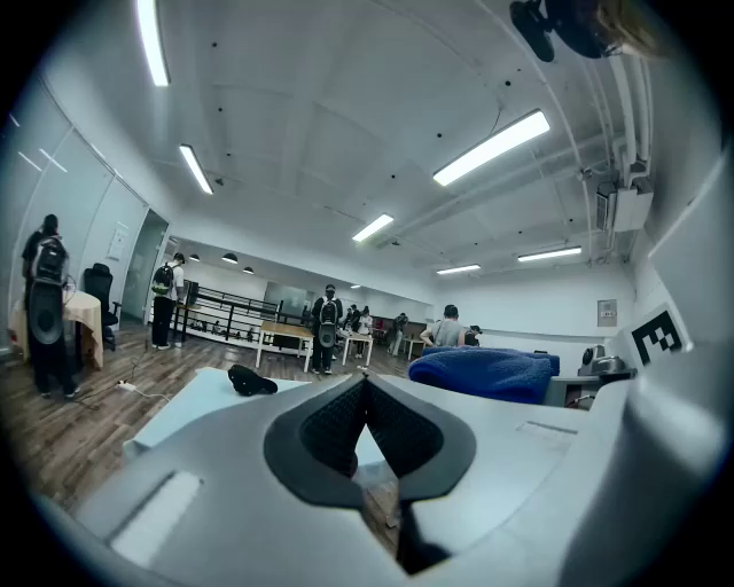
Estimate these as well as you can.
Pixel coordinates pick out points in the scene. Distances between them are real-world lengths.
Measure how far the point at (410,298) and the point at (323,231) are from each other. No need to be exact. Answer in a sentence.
The Euclidean distance from the point at (410,298) to the point at (323,231) measures 3.4m.
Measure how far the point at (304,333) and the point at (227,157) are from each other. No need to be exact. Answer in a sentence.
The Euclidean distance from the point at (304,333) to the point at (227,157) measures 3.8m.
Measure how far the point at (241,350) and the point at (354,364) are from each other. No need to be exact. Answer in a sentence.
The Euclidean distance from the point at (241,350) to the point at (354,364) measures 2.6m.
